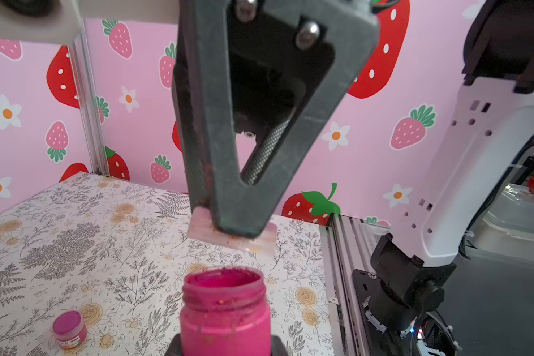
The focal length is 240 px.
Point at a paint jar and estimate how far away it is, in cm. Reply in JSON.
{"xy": [224, 314], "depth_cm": 7.0}
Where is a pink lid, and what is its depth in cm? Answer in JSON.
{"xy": [68, 325], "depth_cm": 30.6}
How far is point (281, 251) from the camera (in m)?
0.508
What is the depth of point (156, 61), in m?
0.573
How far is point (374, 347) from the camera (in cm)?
35.3
